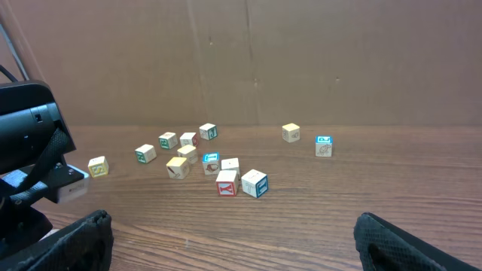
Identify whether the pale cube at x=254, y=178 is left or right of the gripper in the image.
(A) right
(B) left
(A) right

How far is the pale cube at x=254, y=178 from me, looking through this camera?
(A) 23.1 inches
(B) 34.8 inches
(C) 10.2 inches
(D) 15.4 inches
(D) 15.4 inches

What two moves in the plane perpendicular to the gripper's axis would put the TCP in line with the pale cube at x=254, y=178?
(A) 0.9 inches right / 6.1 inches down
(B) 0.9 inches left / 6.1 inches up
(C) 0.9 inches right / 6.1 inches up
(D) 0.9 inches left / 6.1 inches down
(A) 0.9 inches right / 6.1 inches down

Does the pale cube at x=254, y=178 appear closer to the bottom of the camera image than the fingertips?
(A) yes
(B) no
(B) no

